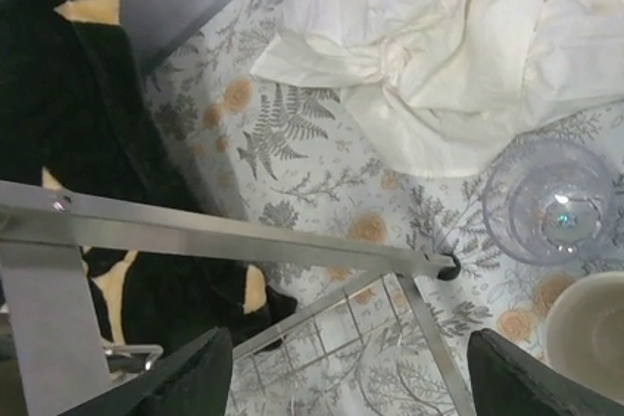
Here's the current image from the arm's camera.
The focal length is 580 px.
Query: If a hook dragged the mug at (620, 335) horizontally until it reached the nearer side edge of the picture, would it move left or right?
Result: right
Query: Which side edge, left or right, could the cloth at (467, 24) reach only after the longer sideways trip?
Result: left
Query: Which way should I slide the crop box to centre the mug, right or left?
Result: right
Query: One statement says the cloth at (467, 24) is right of the image centre; another says it is left. Which should be rejected, the first or the second?
Result: the second
